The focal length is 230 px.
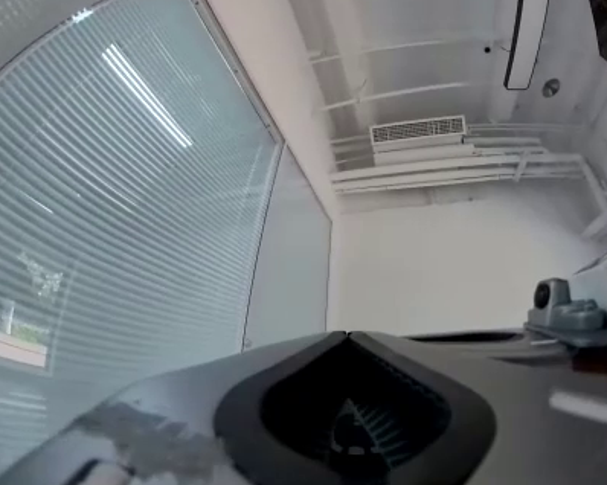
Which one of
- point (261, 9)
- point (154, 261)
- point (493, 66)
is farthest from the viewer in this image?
point (493, 66)

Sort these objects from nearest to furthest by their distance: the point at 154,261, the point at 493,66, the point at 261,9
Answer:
1. the point at 154,261
2. the point at 261,9
3. the point at 493,66

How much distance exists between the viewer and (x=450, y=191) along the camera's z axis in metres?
2.30

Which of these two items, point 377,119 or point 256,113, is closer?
point 256,113

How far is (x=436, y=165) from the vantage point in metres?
1.95

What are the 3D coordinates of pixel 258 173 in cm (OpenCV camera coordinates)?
(-24.9, -36.9, 120.6)

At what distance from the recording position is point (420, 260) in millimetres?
2154

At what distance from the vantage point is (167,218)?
0.71m

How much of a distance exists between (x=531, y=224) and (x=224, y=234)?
2935 mm

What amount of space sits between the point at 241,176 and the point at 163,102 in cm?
48.7

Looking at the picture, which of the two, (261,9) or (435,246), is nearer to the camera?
(261,9)

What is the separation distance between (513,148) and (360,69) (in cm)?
179.2

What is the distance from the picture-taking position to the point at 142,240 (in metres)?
0.63

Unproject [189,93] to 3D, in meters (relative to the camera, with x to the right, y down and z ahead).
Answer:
(-0.457, -0.551, 0.746)

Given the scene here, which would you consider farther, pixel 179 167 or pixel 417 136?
pixel 417 136

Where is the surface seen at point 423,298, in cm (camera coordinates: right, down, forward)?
(112.8, 56.4, 201.9)

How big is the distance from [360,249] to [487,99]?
2.19 meters

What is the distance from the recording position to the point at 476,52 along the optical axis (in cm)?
130.9

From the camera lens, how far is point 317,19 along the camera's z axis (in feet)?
4.73

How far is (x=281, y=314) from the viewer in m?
1.36

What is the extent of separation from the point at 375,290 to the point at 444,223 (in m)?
1.05

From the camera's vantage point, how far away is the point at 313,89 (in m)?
1.96

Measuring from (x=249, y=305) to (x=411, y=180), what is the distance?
1974mm
